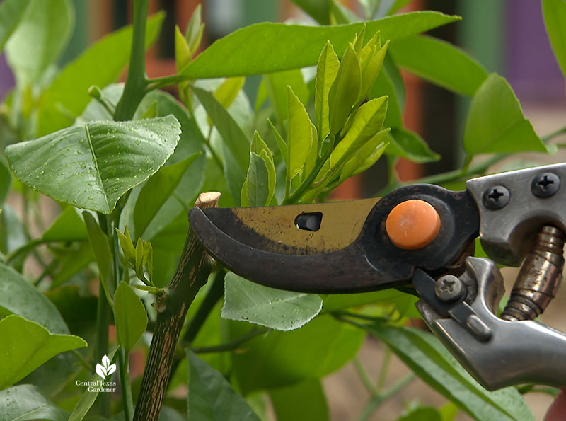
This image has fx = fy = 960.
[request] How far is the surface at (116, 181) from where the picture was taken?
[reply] 28.9 centimeters
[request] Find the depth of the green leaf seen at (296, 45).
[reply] 34.2 centimeters
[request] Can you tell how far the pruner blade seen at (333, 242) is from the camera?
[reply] 31.5 centimeters
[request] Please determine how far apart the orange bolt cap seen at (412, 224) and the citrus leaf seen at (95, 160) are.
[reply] 10.3 centimeters
